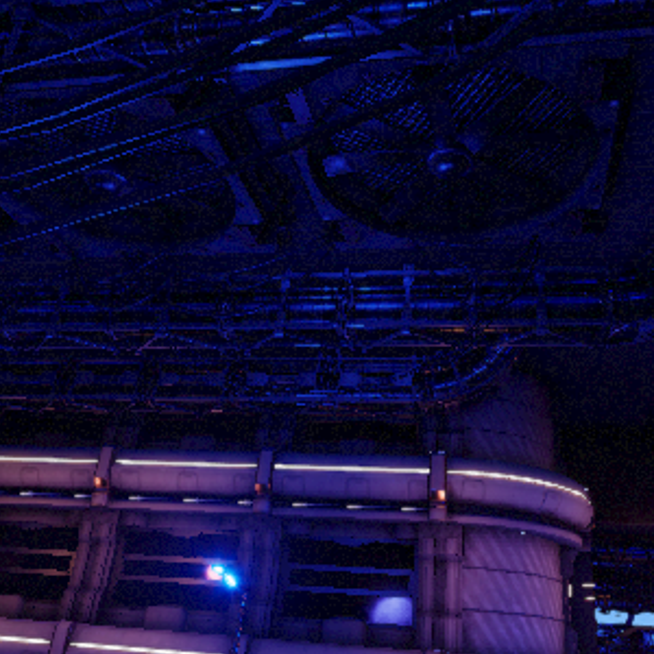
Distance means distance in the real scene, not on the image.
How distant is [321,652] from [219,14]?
15.9m

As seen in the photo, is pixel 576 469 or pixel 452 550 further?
pixel 576 469

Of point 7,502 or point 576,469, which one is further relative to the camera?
point 576,469

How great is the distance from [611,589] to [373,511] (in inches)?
594

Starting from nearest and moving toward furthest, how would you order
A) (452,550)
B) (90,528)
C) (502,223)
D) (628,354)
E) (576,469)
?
(502,223) < (452,550) < (628,354) < (90,528) < (576,469)

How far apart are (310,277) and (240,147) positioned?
3486 mm

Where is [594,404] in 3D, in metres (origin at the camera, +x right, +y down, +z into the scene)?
(9.45, 2.63, 24.26)

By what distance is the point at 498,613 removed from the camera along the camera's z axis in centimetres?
1840

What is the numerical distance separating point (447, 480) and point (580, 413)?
352 inches

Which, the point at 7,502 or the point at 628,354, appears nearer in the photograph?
the point at 628,354

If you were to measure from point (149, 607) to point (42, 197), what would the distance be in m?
12.0

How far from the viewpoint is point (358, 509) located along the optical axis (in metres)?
19.4

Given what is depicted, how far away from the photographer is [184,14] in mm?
6364

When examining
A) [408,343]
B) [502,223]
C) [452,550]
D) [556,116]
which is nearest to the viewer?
[556,116]

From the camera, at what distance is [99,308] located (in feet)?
49.9

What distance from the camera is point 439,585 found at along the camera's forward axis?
18691 mm

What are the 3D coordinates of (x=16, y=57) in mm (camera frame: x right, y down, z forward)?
(-924, -815, 2090)

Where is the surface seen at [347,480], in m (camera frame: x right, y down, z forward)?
(0.64, 4.08, 19.41)

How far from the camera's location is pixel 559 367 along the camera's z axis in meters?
21.4

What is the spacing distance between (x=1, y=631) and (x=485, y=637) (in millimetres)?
12846

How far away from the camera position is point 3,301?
1520 centimetres

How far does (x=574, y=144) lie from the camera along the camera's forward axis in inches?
431

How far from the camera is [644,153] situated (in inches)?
465
